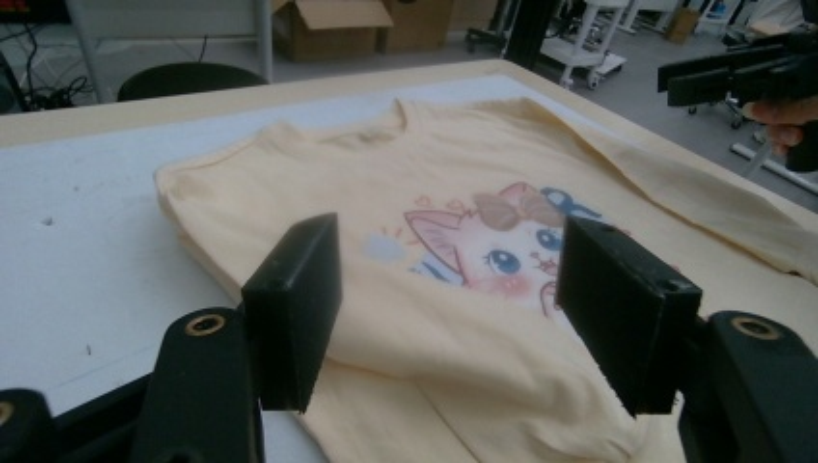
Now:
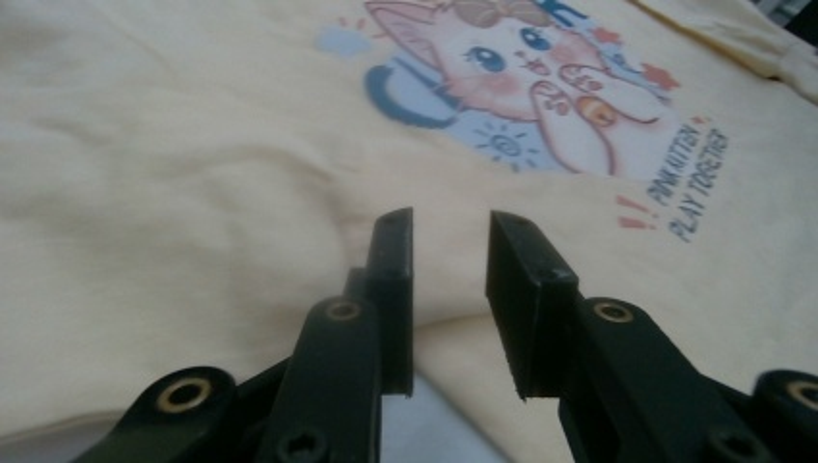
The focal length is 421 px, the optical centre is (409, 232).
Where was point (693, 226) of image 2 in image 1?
hidden
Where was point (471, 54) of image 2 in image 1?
[490, 257]
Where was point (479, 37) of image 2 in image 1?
[498, 240]
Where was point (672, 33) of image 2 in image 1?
[684, 228]
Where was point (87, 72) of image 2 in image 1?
[191, 278]
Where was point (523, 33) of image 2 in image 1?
[539, 235]
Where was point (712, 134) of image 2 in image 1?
hidden
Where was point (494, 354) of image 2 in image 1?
out of view
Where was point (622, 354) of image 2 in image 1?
on the gripper
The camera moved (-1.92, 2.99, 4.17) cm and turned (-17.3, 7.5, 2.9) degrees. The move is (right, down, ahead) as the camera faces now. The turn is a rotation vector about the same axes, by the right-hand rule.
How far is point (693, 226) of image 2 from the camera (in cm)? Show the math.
In image 1: hidden, so can't triangulate
Depth by eye ≈ 19.9 cm
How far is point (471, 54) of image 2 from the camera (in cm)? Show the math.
In image 1: (490, 257)
Lens distortion: small
Without the rotation = (490, 257) rotated by (17.3, -7.5, -2.9) degrees = (433, 125)
Disparity in y = 125 - 54 = 71 px
Pixels from centre = 125 - 232 = -107 px
Depth = (focal length × move down - pixels from centre × move ahead) / disparity = (421 × 2.99 - (-107) × 4.17) / 71 = (1258.79 - (-446.19)) / 71 = 1704.98 / 71 = 24.0 cm
